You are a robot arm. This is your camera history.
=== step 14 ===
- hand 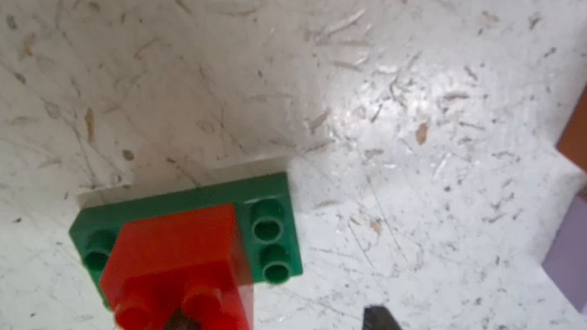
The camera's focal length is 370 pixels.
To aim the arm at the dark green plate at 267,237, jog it 0 centimetres to the left and 1 centimetre up.
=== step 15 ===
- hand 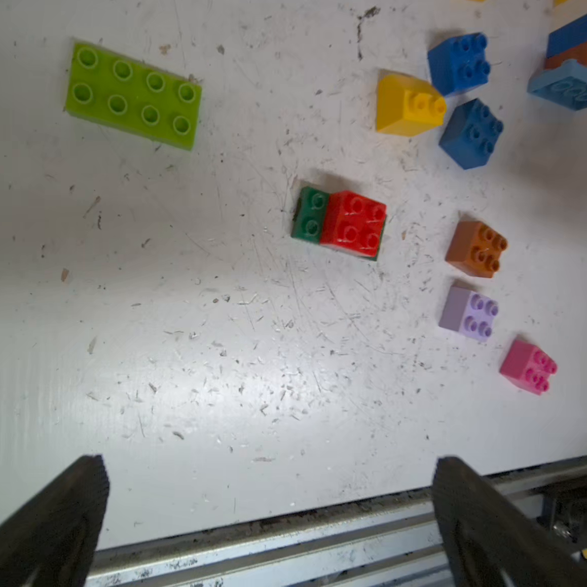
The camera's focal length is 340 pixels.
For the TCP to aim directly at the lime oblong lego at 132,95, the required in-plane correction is 7 centimetres to the left and 9 centimetres up.
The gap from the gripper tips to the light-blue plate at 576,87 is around 35 centimetres.
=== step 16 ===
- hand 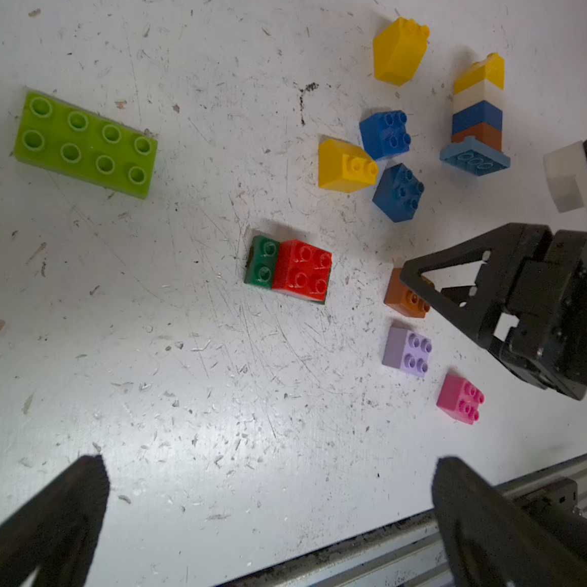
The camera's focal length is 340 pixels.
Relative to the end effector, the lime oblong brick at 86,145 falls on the left.
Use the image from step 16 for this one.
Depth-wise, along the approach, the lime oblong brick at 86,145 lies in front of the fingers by 12 centimetres.
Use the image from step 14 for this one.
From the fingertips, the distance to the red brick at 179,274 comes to 3 centimetres.
